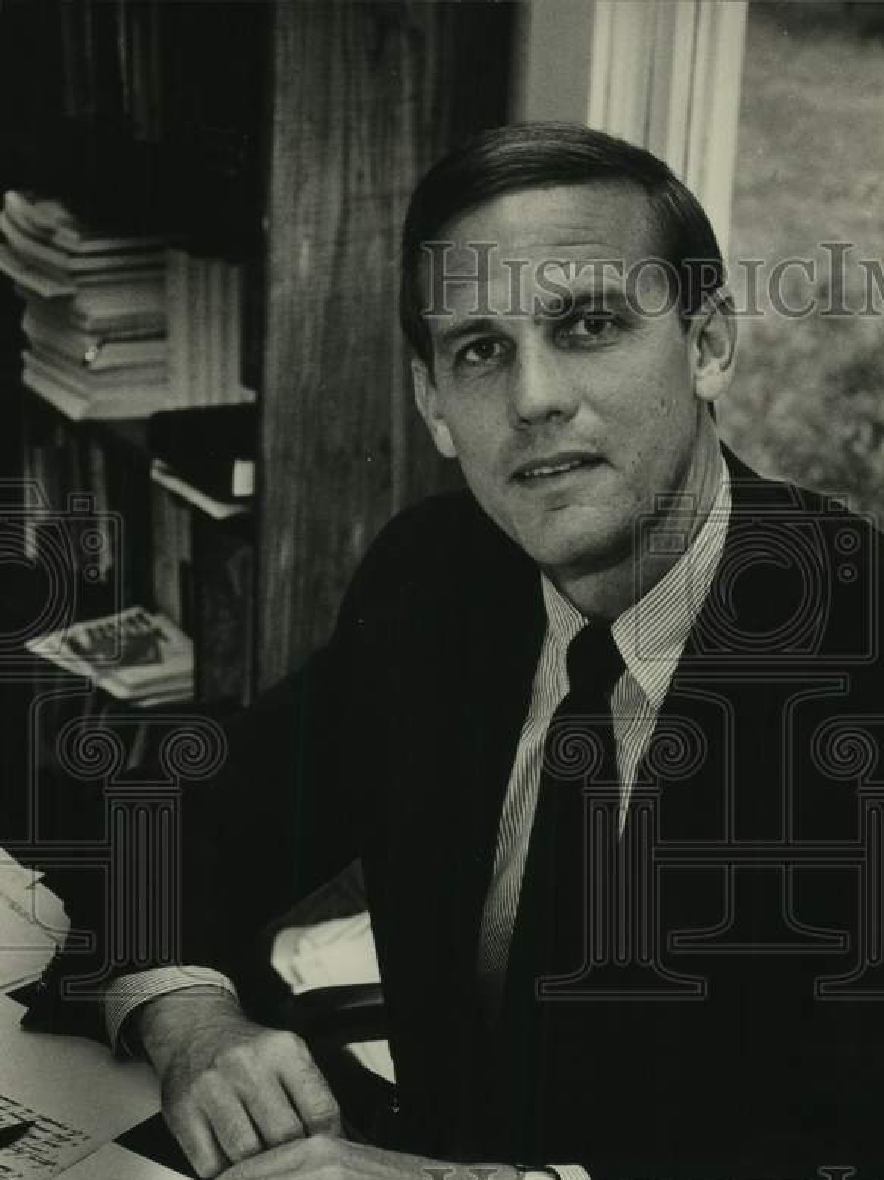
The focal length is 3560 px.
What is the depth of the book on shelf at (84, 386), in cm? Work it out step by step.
Endpoints: (22, 381), (167, 396)
True size ≈ 8.7 cm
Apparent size = √((167 - 22)² + (396 - 381)²) = 146 px
Distance from the camera = focal length × true size / apparent size = 3560 × 8.7 / 146 = 212.1 cm
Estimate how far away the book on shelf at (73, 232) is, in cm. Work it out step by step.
Endpoints: (0, 212), (161, 245)
True size ≈ 9.4 cm
Apparent size = √((161 - 0)² + (245 - 212)²) = 164 px
Distance from the camera = focal length × true size / apparent size = 3560 × 9.4 / 164 = 204.0 cm
